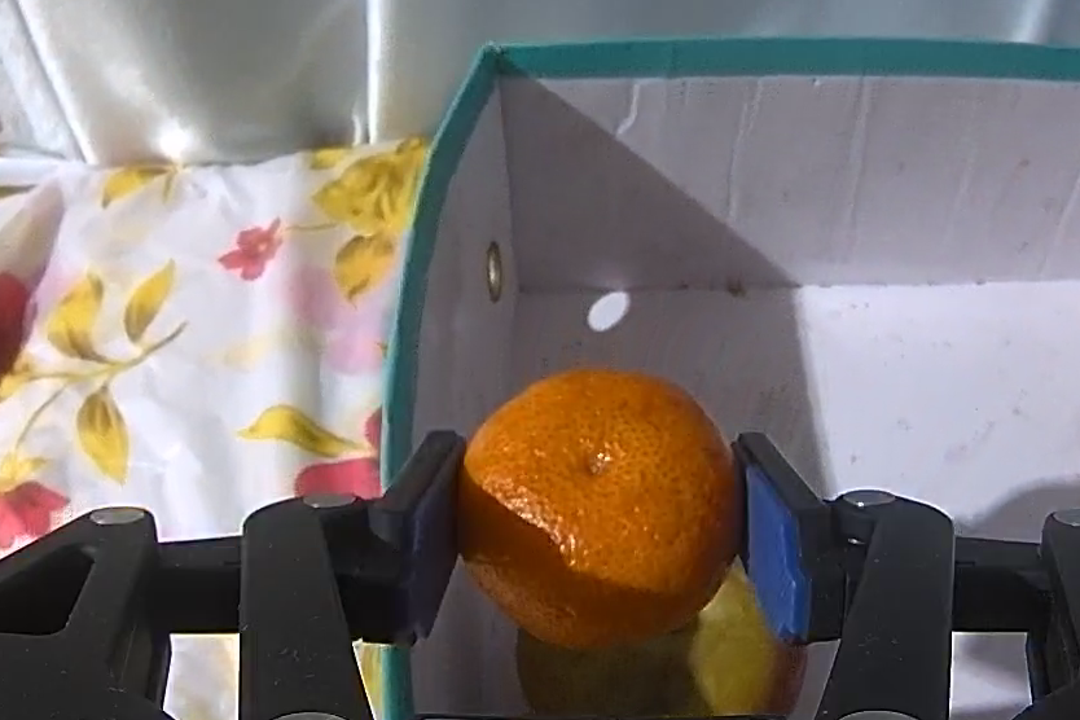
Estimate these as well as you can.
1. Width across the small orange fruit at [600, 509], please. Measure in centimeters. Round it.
It measures about 4 centimeters.
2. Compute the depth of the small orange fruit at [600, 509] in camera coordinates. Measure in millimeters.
119 millimeters or so.
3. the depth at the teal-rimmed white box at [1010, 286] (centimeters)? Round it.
It's roughly 35 centimeters from the lens.
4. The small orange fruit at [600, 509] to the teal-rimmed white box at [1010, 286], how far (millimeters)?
Estimated: 278 millimeters.
